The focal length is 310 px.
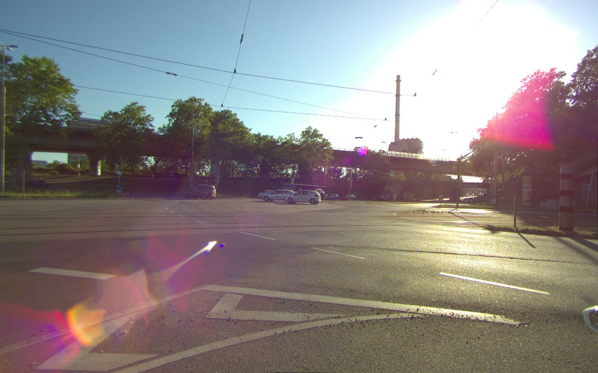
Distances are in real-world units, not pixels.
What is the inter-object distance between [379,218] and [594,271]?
8.72 metres

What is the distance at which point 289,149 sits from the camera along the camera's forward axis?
79982 mm

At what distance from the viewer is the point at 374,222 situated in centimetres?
1263

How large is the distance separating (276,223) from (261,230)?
6.51 ft

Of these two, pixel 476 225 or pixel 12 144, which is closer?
pixel 476 225

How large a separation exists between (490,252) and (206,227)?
803cm

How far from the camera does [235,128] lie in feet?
205

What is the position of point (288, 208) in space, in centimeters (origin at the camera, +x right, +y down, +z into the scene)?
(-80, 121, 1942)

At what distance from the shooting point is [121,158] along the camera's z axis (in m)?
58.7

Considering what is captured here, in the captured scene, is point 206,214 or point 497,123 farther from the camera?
point 497,123

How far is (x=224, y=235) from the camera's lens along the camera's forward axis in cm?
849

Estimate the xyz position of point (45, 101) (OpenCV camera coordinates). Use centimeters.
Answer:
(-3286, -1080, 3932)

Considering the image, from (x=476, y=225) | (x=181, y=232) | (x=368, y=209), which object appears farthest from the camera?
(x=368, y=209)

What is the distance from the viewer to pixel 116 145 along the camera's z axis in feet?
196

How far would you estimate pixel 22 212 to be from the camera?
13.3m

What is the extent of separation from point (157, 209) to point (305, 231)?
392 inches

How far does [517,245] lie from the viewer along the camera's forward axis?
8037mm

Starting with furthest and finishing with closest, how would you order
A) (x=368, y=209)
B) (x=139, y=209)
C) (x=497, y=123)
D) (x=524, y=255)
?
(x=497, y=123) > (x=368, y=209) > (x=139, y=209) > (x=524, y=255)

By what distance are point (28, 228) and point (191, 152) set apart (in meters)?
49.8

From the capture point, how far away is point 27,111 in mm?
36938

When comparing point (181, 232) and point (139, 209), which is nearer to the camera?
point (181, 232)

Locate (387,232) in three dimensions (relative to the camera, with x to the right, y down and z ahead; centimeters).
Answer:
(284, 137, 1013)

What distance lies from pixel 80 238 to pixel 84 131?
7678cm
